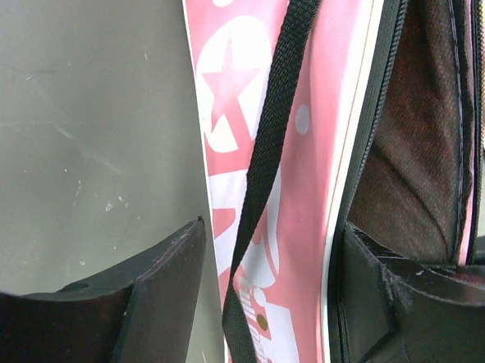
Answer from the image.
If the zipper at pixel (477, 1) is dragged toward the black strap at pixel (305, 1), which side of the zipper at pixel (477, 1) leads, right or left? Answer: Left
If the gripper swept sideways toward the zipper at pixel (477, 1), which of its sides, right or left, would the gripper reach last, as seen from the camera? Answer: Right
